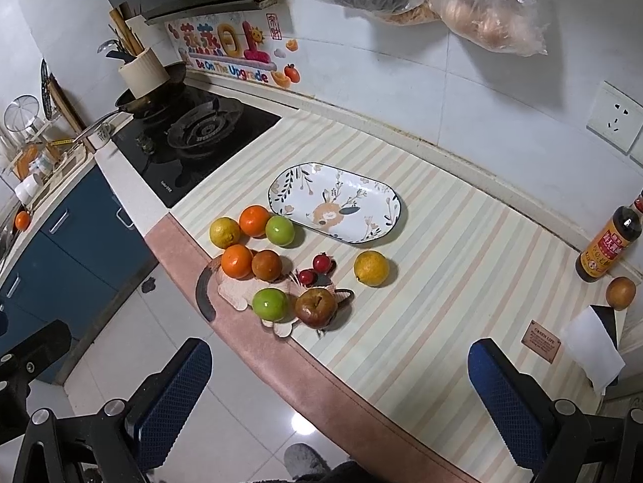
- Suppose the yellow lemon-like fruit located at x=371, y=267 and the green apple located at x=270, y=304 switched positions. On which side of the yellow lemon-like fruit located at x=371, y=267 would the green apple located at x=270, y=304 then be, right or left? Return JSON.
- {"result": "right"}
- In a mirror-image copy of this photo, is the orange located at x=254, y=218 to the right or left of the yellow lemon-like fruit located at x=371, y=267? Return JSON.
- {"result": "right"}
